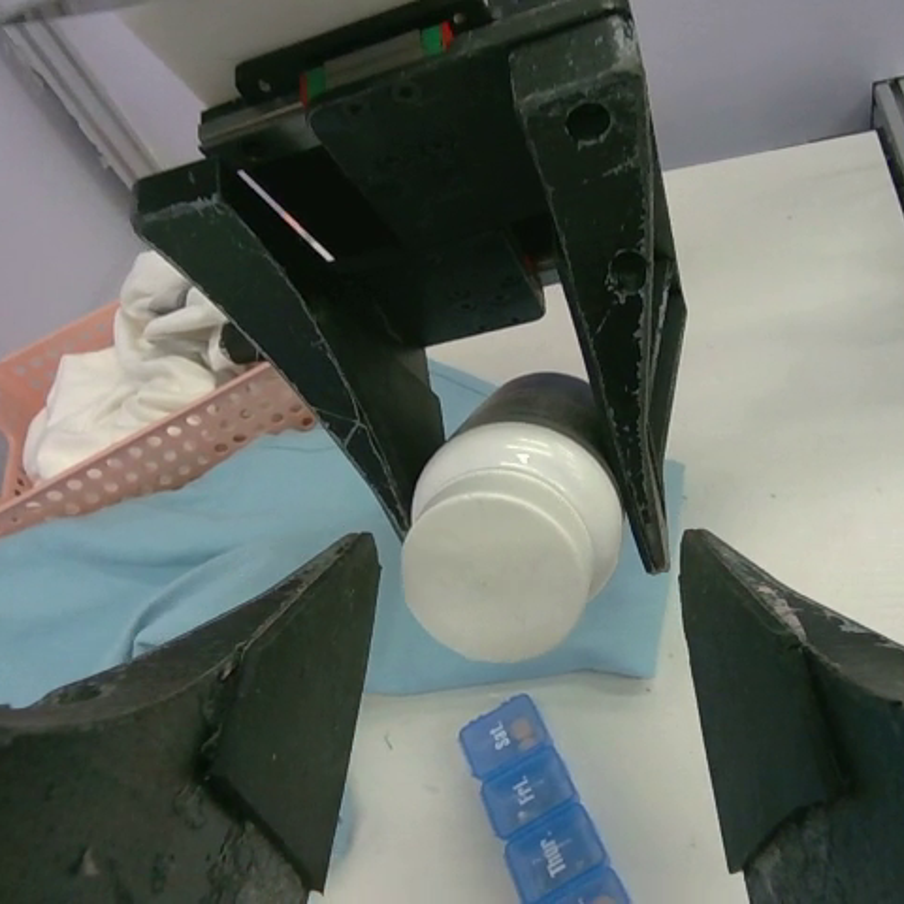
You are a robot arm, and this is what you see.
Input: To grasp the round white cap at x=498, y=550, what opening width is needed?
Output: About 0.04 m
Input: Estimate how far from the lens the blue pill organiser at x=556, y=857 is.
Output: About 0.30 m
